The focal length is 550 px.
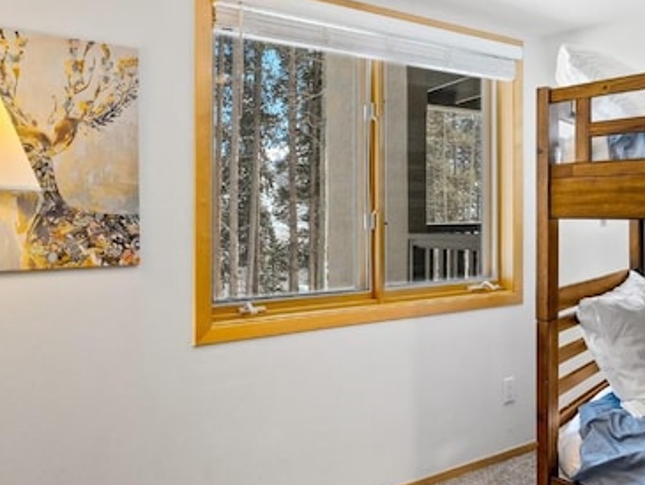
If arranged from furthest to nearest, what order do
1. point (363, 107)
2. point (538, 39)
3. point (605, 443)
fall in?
1. point (538, 39)
2. point (363, 107)
3. point (605, 443)

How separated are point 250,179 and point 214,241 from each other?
0.28 meters

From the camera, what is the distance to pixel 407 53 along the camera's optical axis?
2330mm

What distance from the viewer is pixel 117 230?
1.79m

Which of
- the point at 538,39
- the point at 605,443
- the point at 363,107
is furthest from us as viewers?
the point at 538,39

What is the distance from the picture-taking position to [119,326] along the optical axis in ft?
5.97

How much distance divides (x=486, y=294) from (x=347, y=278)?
775mm

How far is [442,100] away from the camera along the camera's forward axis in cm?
265

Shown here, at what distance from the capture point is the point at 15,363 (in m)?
1.68

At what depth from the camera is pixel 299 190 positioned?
225 centimetres

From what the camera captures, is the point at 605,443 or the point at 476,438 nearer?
the point at 605,443

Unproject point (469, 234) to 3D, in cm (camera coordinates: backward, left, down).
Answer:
(-278, -76, -4)

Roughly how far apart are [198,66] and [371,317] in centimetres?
121

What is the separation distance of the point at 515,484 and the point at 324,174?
1644 mm

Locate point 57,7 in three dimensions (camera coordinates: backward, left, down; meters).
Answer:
(-1.68, 0.81, -0.72)

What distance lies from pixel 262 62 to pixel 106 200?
32.0 inches

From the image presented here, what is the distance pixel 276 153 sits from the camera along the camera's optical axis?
218 cm

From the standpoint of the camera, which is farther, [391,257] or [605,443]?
[391,257]

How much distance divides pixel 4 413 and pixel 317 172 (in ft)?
4.45

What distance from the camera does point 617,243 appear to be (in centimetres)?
271

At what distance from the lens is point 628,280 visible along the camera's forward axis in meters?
2.29

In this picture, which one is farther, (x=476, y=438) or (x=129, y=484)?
(x=476, y=438)

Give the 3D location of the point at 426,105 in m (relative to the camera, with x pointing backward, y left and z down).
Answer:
(-2.59, -0.51, -0.66)
